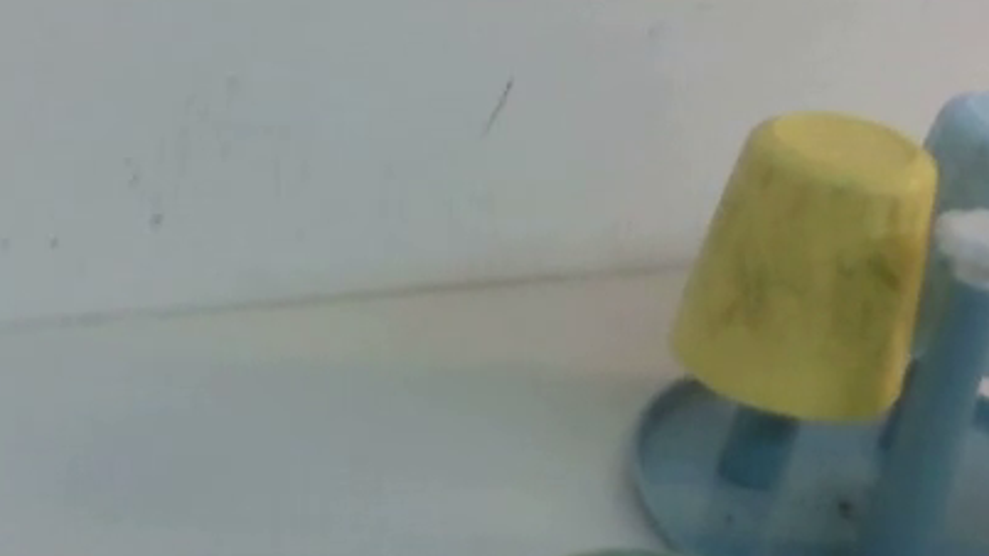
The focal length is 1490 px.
The object referred to as the yellow plastic cup is roughly 9.6 centimeters long.
